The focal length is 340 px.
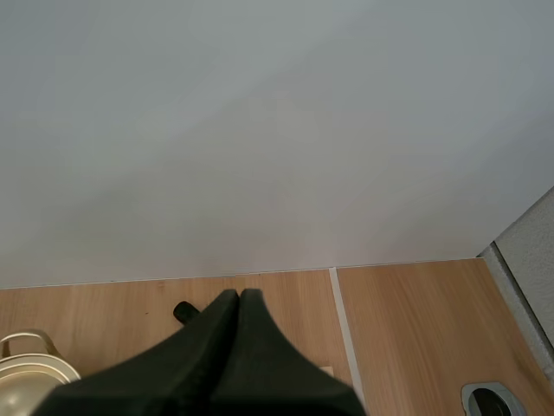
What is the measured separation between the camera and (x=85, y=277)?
1.655 feet

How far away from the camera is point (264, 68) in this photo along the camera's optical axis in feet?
0.817

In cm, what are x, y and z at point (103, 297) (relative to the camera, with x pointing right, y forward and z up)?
(-26.8, 50.9, -13.2)

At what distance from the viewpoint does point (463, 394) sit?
0.449 m

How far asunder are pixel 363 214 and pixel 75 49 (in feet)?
1.117

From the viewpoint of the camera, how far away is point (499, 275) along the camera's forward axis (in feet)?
1.763

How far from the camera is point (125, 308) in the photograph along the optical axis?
1.641ft

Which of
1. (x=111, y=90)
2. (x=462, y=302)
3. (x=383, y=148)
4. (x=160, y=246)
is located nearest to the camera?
(x=111, y=90)

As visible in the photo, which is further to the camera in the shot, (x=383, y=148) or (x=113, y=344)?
(x=113, y=344)

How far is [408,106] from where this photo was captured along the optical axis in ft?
0.960

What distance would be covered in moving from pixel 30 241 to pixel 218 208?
0.240 metres

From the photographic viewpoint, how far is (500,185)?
0.407 m

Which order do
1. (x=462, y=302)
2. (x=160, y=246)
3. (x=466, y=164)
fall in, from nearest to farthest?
(x=466, y=164)
(x=160, y=246)
(x=462, y=302)

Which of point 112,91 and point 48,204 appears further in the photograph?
point 48,204

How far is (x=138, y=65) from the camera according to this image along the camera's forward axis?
0.237 meters

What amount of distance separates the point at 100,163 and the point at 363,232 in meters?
0.334

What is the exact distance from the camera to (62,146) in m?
0.290

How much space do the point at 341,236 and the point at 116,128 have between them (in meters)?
0.313

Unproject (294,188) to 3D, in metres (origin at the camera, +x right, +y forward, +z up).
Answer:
(0.017, 0.372, 0.025)

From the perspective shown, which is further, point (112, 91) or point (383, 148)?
point (383, 148)

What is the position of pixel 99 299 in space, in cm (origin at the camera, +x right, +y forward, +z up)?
(-27.4, 50.7, -13.4)

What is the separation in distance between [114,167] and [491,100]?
352 millimetres

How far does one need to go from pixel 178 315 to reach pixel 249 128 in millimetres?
311
